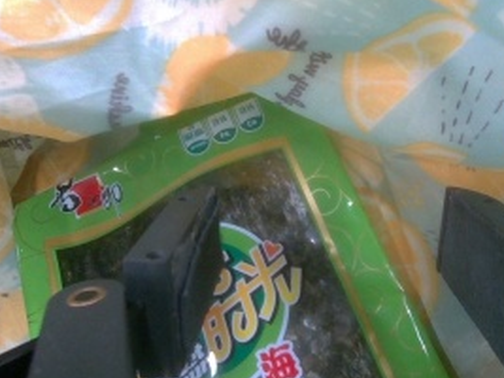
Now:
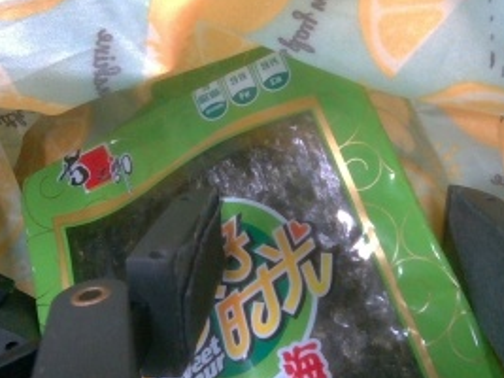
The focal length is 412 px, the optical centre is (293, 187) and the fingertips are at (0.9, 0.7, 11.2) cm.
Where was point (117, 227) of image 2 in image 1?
[105, 249]
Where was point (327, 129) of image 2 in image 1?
[296, 164]
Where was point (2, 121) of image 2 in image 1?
[10, 144]
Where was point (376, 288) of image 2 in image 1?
[338, 295]
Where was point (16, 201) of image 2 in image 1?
[11, 218]
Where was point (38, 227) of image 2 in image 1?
[29, 250]
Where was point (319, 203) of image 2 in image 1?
[290, 226]
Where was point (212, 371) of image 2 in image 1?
[197, 374]
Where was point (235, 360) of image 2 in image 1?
[218, 362]
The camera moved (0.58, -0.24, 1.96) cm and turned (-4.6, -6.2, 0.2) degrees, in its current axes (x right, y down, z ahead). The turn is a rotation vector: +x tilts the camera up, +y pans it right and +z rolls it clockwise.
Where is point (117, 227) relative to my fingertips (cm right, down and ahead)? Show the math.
In image 1: (105, 249)
Lens distortion: small
Corrected for the turn = (105, 249) rotated by (4.6, 6.2, -0.2) degrees = (158, 214)
Shift in x = 158 − 117 = 41 px
Pixels from centre = 158 − 293 = -135 px
Depth = (focal length × move right − pixels from centre × move ahead) / shift = (412 × 0.58 − (-135) × 1.96) / 41 = (238.96 − (-264.6)) / 41 = 503.56 / 41 = 12.3 cm
Right of the camera = (x − centre x) × depth / focal length = (117 − 293) × 12.3 / 412 = -5.3 cm
Down from the camera = (y − centre y) × depth / focal length = (227 − 187) × 12.3 / 412 = 1.2 cm
Offset = (right, down, depth) − fingertips = (-5.3, 1.2, 12.3) − (0.9, 0.7, 11.2) = (-6.2, 0.5, 1.1) cm
Between the fingers? no
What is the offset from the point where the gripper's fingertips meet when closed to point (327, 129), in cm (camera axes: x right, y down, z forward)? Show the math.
In image 1: (296, 164)
Lens distortion: small
Corrected for the turn = (296, 164) rotated by (4.6, 6.2, -0.2) degrees = (341, 130)
Shift in x = 341 − 327 = 14 px
Pixels from centre = 341 − 293 = 48 px
Depth = (focal length × move right − pixels from centre × move ahead) / shift = (412 × 0.58 − 48 × 1.96) / 14 = (238.96 − 94.08) / 14 = 144.88 / 14 = 10.3 cm
Right of the camera = (x − centre x) × depth / focal length = (327 − 293) × 10.3 / 412 = 0.9 cm
Down from the camera = (y − centre y) × depth / focal length = (129 − 187) × 10.3 / 412 = -1.5 cm
Offset = (right, down, depth) − fingertips = (0.9, -1.5, 10.3) − (0.9, 0.7, 11.2) = (0.0, -2.2, -0.9) cm
Between the fingers? no
